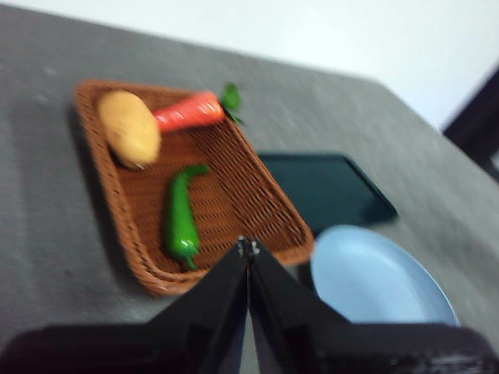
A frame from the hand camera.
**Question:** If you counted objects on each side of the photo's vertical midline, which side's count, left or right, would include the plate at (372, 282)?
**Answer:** Right

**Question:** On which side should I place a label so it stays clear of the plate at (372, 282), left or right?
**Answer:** Left

